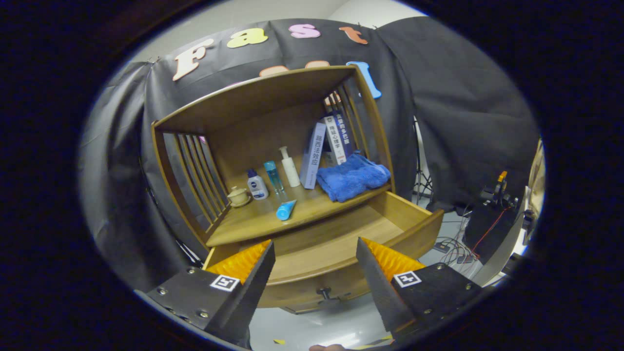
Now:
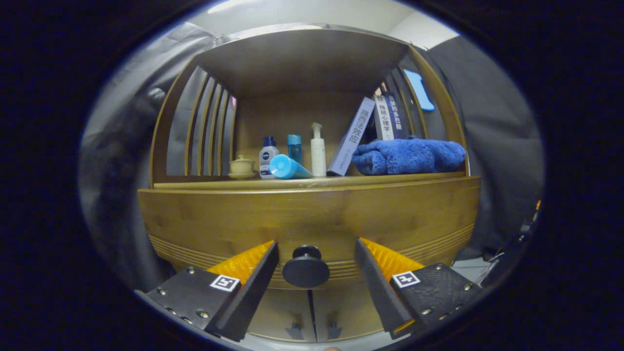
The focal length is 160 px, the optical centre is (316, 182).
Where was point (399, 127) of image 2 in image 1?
[347, 142]
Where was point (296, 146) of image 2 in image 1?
[272, 171]
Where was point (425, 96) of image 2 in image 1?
[373, 83]
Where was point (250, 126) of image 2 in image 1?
[227, 157]
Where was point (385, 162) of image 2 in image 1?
[336, 197]
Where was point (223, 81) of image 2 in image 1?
[189, 131]
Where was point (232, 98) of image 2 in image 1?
[201, 138]
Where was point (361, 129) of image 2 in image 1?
[319, 153]
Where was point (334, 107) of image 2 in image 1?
[291, 124]
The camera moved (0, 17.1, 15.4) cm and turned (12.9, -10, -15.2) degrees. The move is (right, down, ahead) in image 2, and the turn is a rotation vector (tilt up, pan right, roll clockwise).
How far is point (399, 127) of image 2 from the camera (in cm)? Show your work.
Match in image 1: (347, 142)
Lens distortion: too large to triangulate
Estimated depth ≈ 35.4 cm
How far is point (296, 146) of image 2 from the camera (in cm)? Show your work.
Match in image 1: (272, 171)
Lens distortion: too large to triangulate
Estimated depth ≈ 43.6 cm
